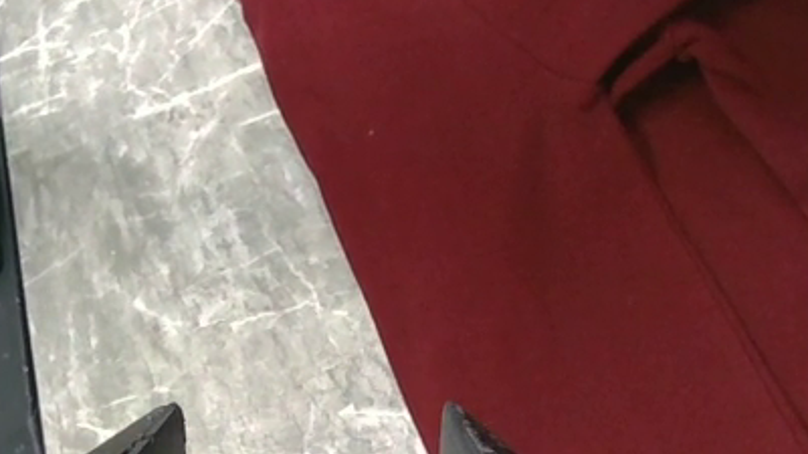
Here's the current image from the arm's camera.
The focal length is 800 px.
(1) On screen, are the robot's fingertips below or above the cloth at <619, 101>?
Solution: The robot's fingertips appear below the cloth at <619, 101> in the camera image.
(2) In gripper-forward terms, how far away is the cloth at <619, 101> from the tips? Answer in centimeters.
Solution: 16.5 centimeters from the fingertips.
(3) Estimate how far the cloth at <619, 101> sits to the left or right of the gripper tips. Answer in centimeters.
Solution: It comes to 10.5 centimeters to the right.
